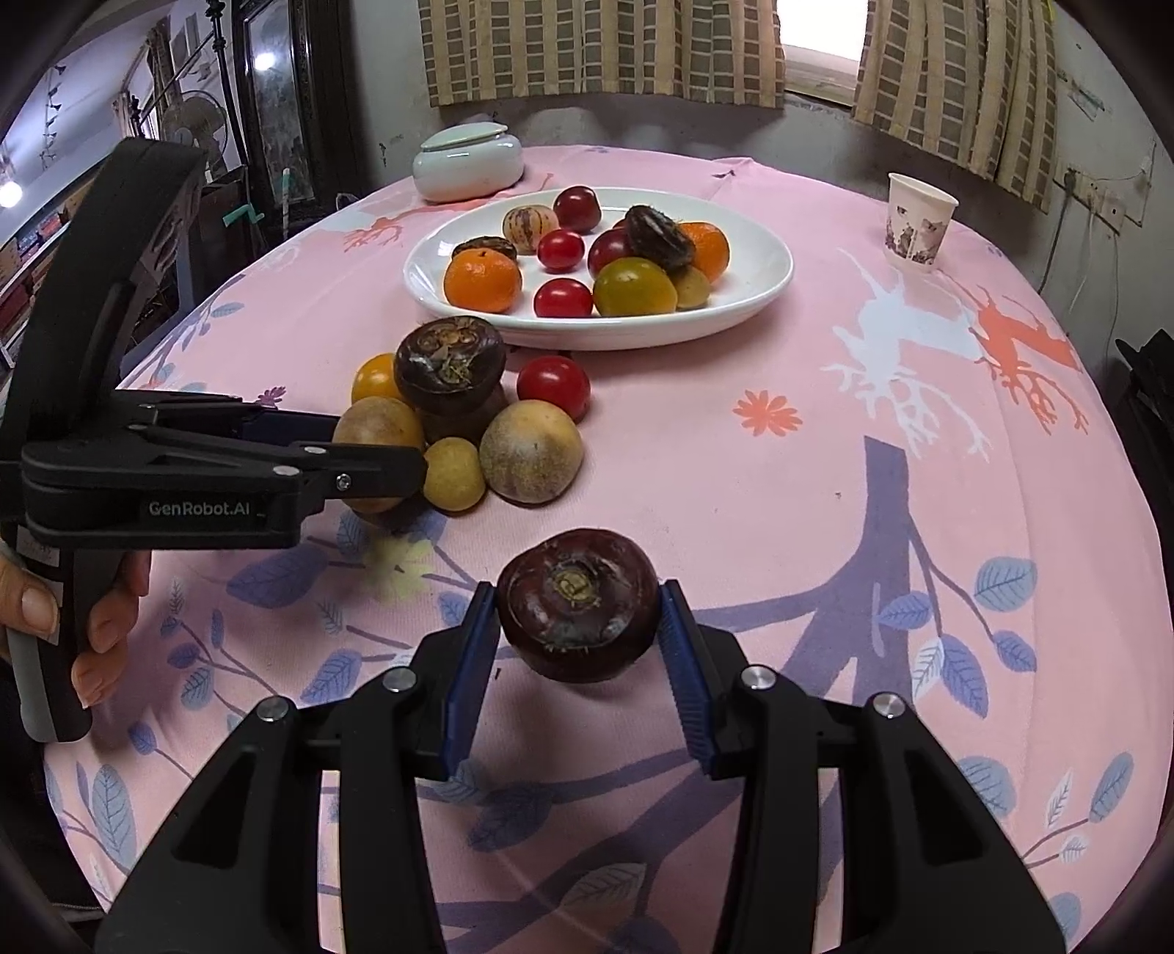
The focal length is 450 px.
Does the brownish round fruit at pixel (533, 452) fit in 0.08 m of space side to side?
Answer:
Yep
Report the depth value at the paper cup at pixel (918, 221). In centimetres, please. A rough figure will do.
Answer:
27
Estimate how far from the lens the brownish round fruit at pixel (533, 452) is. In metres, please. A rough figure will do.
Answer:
0.16
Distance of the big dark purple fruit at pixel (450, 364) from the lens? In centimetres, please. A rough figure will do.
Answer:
16
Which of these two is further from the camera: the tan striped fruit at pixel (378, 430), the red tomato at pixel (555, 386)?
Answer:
red tomato
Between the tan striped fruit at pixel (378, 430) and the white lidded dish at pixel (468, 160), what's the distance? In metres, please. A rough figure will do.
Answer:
0.43
